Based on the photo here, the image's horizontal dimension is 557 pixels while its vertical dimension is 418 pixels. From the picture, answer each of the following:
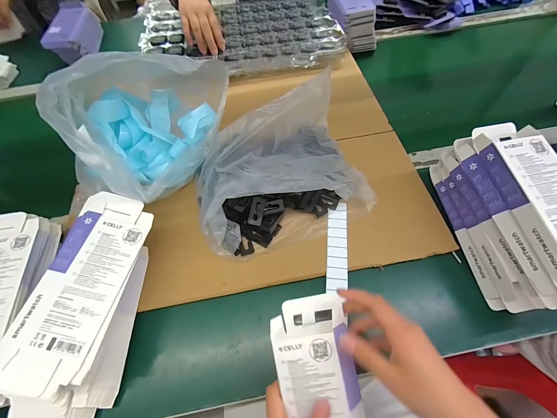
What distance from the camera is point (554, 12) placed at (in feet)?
2.491

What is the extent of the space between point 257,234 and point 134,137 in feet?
0.862

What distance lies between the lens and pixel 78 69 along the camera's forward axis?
0.928ft

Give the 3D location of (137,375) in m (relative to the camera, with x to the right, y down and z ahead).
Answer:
(-0.193, 0.227, 0.354)

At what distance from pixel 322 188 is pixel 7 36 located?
40.76 inches

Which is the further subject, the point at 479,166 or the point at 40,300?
the point at 479,166

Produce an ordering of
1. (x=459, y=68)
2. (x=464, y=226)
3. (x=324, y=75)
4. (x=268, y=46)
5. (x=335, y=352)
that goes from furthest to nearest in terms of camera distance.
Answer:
(x=459, y=68)
(x=268, y=46)
(x=324, y=75)
(x=464, y=226)
(x=335, y=352)

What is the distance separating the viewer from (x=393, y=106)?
137.5 centimetres

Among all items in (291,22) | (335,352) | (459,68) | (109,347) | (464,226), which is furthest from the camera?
(459,68)

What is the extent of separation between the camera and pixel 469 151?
369 mm

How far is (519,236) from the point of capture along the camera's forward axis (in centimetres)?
32.3

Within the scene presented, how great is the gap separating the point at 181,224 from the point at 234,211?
4.01 inches

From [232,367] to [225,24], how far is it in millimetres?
818

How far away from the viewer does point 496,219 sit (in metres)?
0.346

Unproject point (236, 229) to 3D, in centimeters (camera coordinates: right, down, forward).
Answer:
(-6.5, 3.1, 39.8)

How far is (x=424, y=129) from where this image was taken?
128.0 cm

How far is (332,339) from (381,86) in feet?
4.723

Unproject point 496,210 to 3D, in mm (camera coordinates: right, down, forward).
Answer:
(292, 2, 345)

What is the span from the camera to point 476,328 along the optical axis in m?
0.402

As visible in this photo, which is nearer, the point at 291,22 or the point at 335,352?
the point at 335,352

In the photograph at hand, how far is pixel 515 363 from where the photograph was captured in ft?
2.152

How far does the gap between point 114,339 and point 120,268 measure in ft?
0.325

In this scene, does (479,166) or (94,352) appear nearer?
(94,352)
